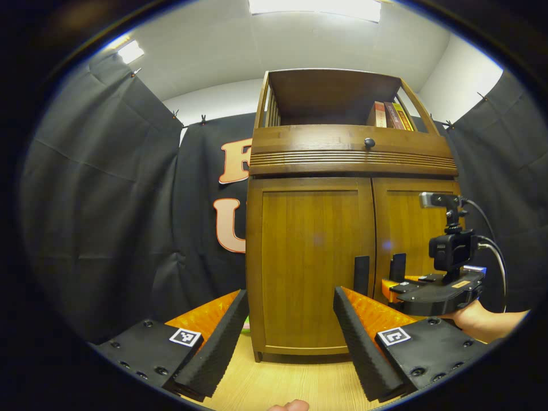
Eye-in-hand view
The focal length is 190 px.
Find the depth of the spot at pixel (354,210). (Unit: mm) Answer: About 376 mm from the camera.
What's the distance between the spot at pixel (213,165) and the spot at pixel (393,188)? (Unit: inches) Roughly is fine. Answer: They're about 38 in apart.
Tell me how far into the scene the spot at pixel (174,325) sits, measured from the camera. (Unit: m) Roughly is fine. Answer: I'd estimate 0.07 m.
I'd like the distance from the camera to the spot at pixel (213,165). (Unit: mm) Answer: Depth: 1056 mm.
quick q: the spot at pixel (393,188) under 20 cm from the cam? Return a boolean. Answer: false
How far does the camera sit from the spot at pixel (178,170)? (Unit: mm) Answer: 1046 mm from the camera.
